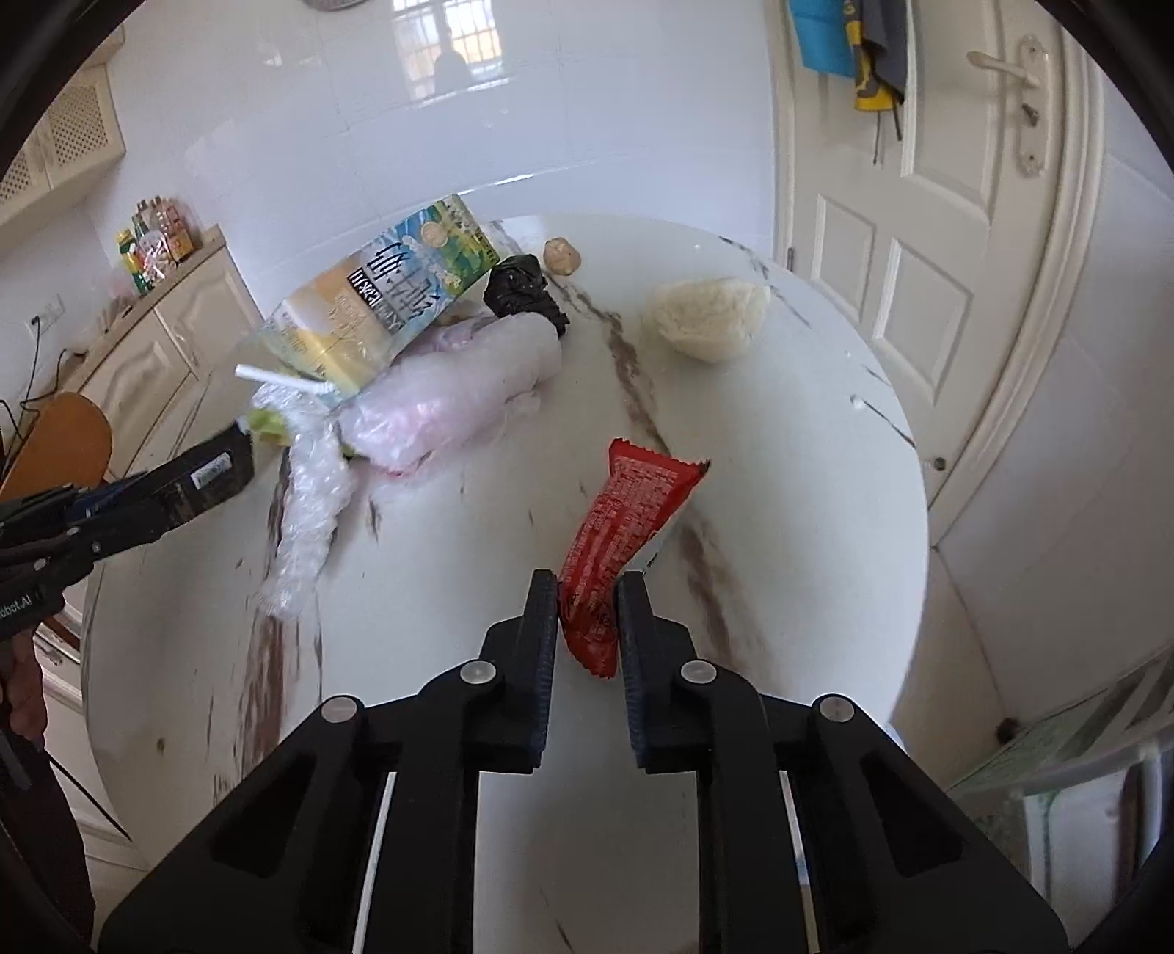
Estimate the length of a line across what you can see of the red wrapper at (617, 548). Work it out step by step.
Physical span ≈ 6.0 cm
Endpoints: (571, 651), (660, 454)
Span in the image = √((660 - 571)² + (651 - 454)²) = 216 px
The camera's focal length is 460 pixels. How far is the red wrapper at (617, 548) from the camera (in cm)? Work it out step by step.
Depth = focal length × physical span / span in the image = 460 × 6.0 / 216 = 12.8 cm
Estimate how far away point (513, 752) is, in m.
0.065
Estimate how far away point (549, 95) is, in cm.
90.1
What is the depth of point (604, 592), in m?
0.115
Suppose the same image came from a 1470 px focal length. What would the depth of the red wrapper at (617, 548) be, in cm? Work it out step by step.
Depth = focal length × physical span / span in the image = 1470 × 6.0 / 216 = 40.8 cm
